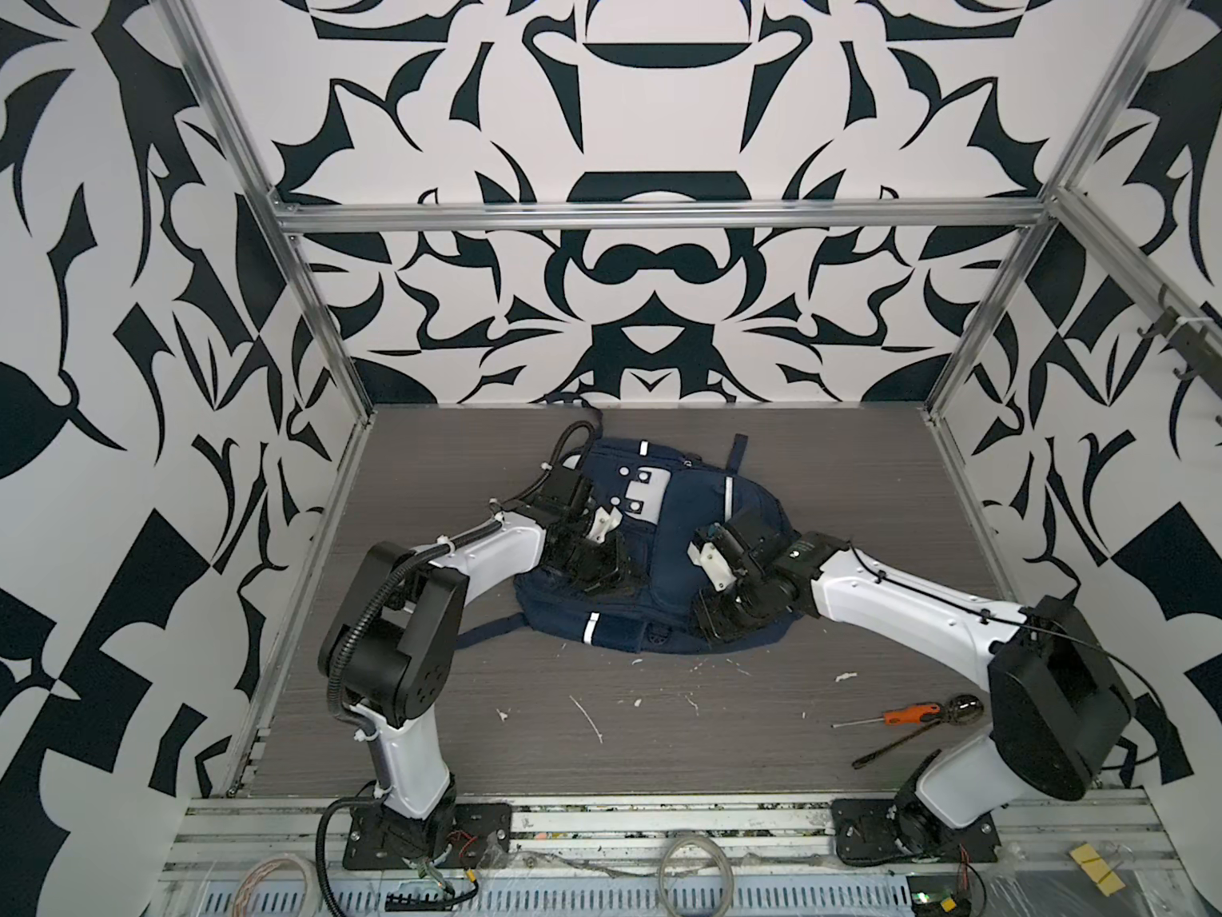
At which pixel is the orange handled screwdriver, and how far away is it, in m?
(897, 717), 0.836 m
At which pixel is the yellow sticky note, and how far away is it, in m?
(1096, 868), 0.721 m
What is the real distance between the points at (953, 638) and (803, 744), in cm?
41.4
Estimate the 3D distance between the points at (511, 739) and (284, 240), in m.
0.850
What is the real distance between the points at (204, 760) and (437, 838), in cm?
39.0
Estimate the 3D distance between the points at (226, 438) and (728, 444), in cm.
84.1
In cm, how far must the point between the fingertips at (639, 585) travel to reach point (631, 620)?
5.3
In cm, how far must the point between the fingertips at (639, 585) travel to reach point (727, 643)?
15.3
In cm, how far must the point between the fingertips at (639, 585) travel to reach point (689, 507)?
15.5
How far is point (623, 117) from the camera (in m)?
0.867
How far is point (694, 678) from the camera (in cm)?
89.1
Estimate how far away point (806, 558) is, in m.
0.631
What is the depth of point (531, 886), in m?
0.723
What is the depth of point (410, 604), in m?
0.547
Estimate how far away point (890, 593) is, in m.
0.553
